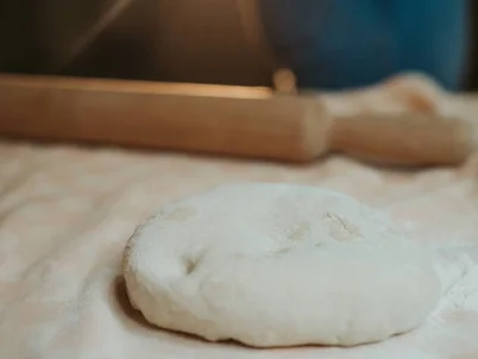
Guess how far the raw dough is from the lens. Around 47.7 cm
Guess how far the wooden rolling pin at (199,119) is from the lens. Around 72.9 cm
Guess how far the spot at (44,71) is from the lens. Around 97.7 cm
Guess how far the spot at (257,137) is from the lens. Around 71.4 cm
